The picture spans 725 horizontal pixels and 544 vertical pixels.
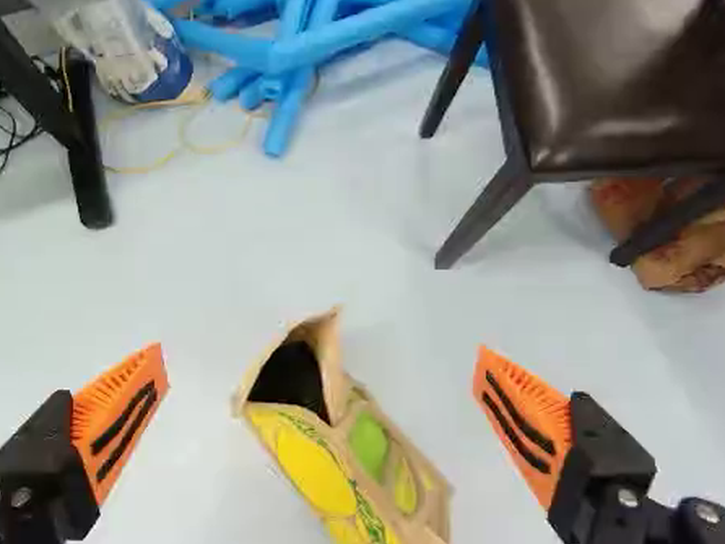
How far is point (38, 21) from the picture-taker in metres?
0.947

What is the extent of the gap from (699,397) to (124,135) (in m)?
1.513

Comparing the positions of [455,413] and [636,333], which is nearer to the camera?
[455,413]

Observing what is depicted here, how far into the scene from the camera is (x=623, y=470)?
0.119m

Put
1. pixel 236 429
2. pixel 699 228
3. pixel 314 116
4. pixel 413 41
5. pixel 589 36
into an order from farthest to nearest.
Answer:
pixel 413 41
pixel 314 116
pixel 699 228
pixel 236 429
pixel 589 36

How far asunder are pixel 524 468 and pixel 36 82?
3.134 feet

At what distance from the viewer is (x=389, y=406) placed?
2.692 feet

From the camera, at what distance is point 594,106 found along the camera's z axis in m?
0.579

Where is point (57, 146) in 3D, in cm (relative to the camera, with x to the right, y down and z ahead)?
(-79.9, -32.9, 93.2)

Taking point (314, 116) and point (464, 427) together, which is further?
point (314, 116)

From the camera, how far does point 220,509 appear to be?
71.1 centimetres

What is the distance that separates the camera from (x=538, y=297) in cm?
95.4

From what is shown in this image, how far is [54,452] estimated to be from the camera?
0.104 meters

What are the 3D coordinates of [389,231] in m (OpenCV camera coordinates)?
(0.062, -0.099, 0.964)

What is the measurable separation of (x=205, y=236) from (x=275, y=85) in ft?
1.299

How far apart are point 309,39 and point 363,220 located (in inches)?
16.49

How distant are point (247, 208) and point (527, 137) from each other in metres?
0.632

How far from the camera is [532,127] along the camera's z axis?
22.33 inches

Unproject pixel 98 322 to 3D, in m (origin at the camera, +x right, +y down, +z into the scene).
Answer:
(-0.583, 0.112, 0.795)

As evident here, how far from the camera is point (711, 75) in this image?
0.637 m

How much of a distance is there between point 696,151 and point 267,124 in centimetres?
87.9

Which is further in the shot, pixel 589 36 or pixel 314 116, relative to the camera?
pixel 314 116

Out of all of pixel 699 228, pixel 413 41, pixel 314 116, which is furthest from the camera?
pixel 413 41
